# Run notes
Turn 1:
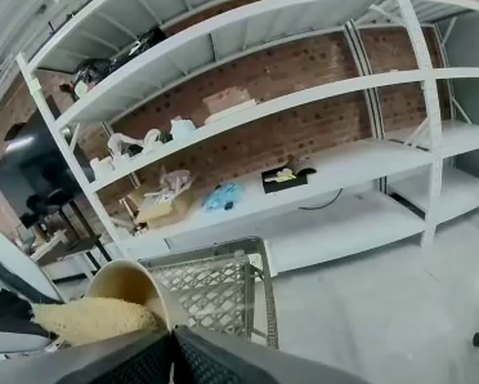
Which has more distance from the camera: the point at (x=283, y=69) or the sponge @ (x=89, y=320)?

point at (x=283, y=69)

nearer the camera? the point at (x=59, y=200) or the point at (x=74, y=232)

point at (x=59, y=200)

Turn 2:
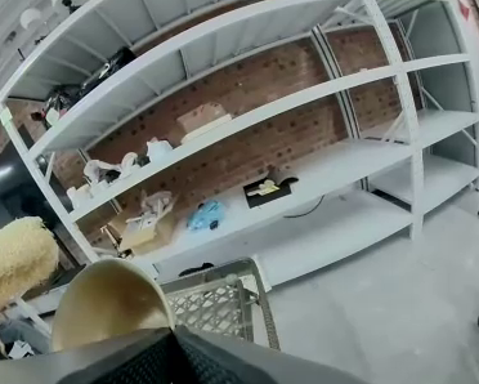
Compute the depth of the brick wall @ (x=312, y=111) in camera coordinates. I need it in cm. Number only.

142.1

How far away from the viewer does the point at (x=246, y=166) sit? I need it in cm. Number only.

144.9

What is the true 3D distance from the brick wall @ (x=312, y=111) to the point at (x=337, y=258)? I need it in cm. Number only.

98.3

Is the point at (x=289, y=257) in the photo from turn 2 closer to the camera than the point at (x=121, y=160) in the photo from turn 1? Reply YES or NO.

NO

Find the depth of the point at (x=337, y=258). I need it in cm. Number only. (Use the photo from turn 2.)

104.7

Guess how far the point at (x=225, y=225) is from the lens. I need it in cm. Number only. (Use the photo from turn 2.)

89.3

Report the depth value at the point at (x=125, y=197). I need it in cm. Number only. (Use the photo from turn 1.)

97.7

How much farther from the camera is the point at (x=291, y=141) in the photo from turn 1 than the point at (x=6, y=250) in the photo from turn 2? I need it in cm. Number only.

139.3

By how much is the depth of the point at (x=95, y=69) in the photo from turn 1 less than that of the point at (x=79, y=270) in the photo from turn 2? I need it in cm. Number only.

30.6

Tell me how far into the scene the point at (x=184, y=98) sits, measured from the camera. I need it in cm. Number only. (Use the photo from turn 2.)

125.8

